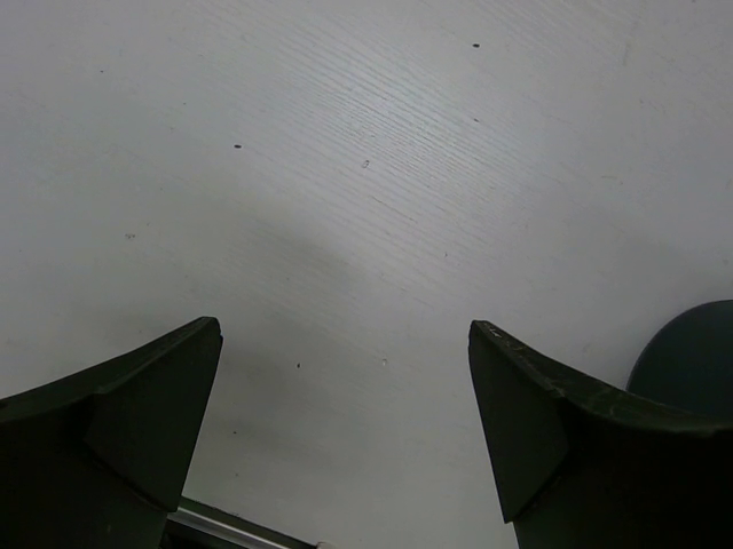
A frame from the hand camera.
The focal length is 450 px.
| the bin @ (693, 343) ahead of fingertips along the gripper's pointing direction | 7.4 cm |
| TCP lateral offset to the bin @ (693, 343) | right: 22.8 cm |
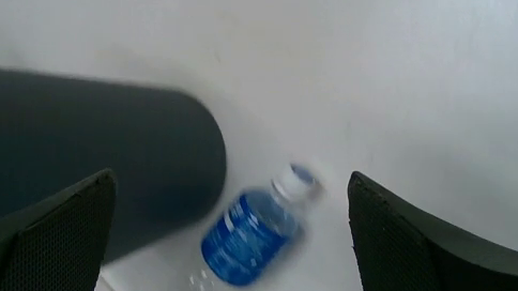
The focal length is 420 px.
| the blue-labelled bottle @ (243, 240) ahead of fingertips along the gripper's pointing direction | 7.2 cm |
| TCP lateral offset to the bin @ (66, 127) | left: 11.7 cm |
